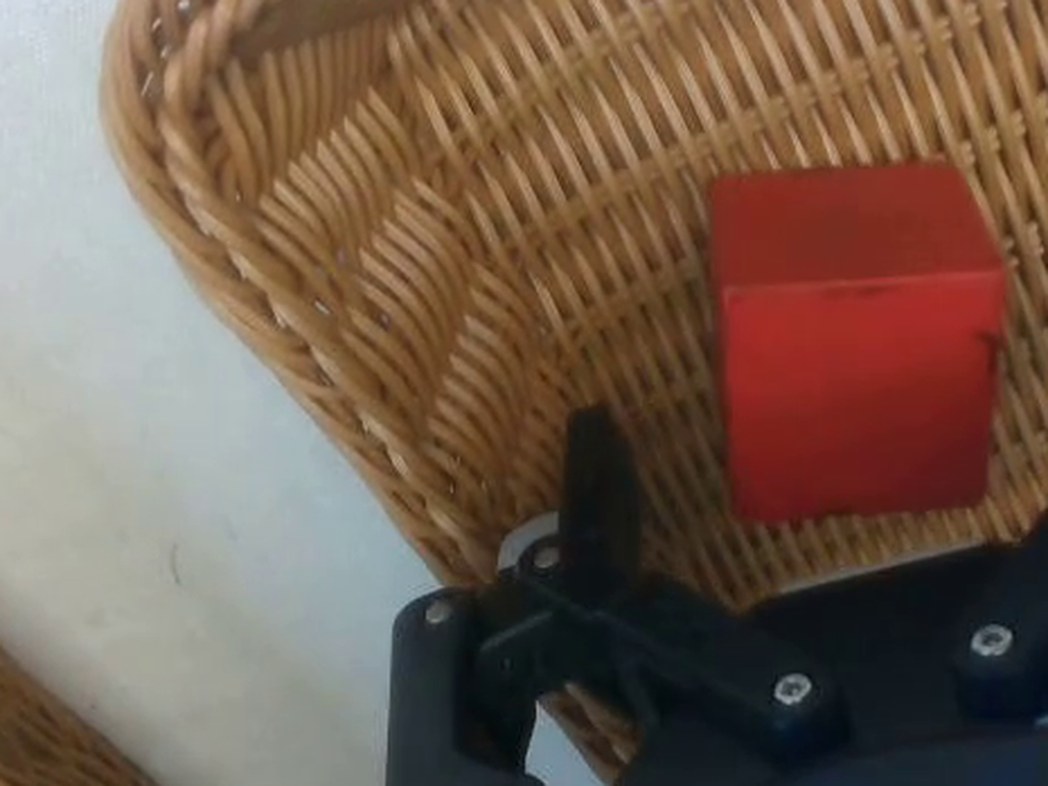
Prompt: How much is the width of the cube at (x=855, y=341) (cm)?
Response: 4.9 centimetres

